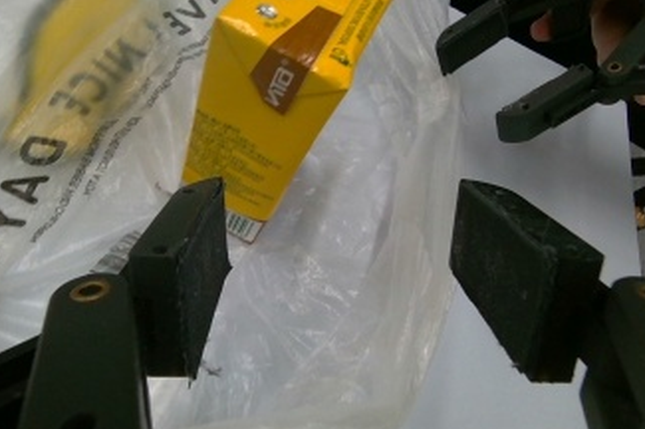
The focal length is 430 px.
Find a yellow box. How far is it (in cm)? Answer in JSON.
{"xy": [296, 24], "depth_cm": 12.0}
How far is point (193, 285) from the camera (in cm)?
8.0
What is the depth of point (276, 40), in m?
0.115
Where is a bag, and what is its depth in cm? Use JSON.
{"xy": [12, 211], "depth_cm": 16.5}
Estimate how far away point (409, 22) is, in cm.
27.5
